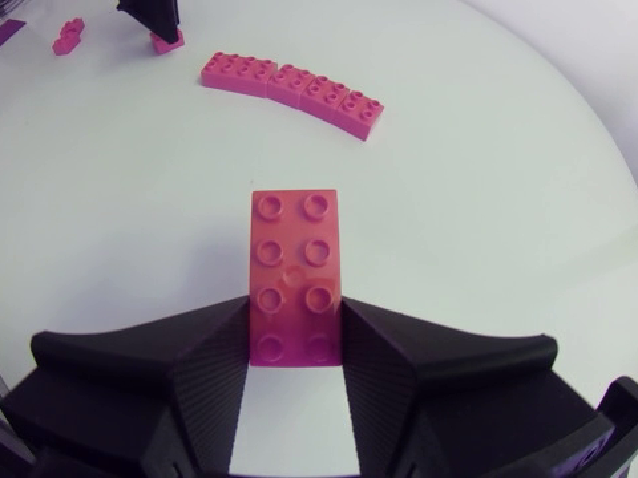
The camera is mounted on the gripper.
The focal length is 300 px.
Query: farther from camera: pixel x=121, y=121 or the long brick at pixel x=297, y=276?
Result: pixel x=121, y=121
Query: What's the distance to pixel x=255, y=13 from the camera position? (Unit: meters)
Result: 0.294 meters
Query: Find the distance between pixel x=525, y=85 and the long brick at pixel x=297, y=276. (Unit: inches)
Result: 18.2 inches
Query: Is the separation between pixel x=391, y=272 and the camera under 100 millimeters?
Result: no
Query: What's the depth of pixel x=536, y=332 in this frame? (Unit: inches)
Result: 8.0 inches
